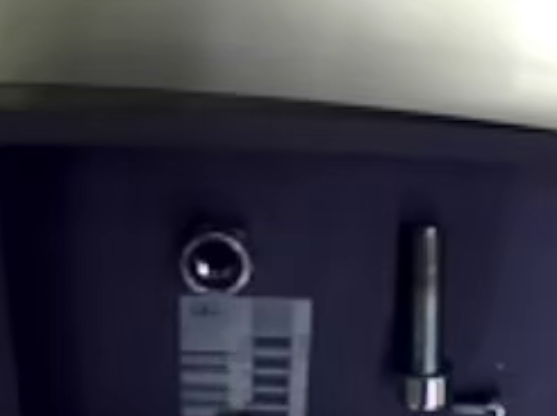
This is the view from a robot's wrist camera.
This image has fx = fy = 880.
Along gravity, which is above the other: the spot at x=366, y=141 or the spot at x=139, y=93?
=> The spot at x=366, y=141 is higher.
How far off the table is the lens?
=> It's 0.22 metres up.
